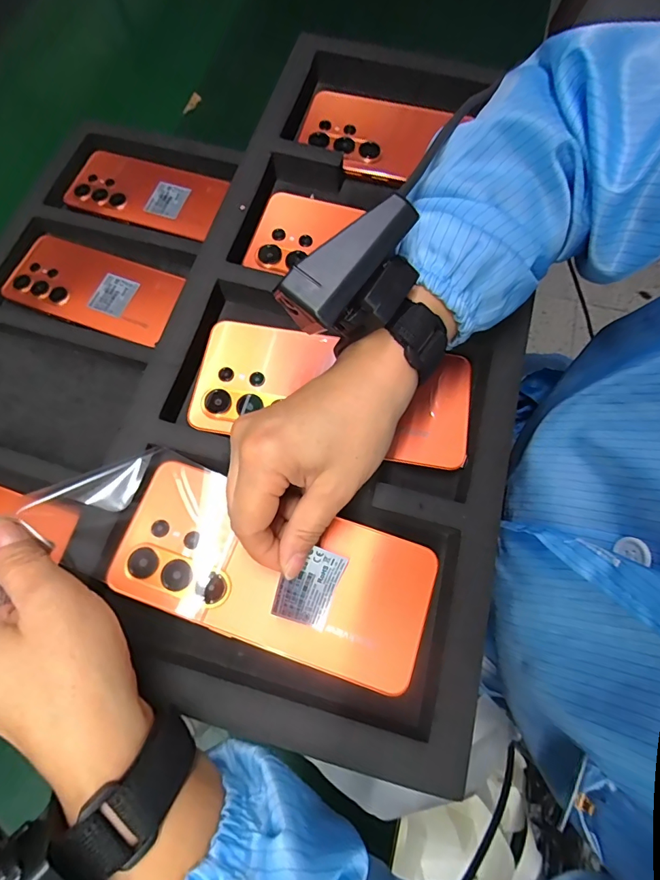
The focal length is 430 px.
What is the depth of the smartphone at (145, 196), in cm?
43.7
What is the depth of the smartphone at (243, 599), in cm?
23.1
